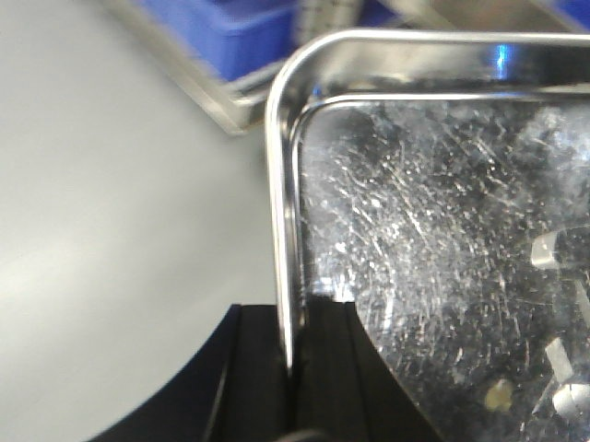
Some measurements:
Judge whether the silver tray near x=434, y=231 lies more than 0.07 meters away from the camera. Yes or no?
yes

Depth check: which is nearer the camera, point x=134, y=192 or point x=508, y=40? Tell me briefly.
Point x=508, y=40 is nearer the lens.

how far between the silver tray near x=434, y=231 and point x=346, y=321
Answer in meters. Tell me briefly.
approx 0.060 meters

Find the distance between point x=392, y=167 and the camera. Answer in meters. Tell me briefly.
The depth is 0.151 meters.

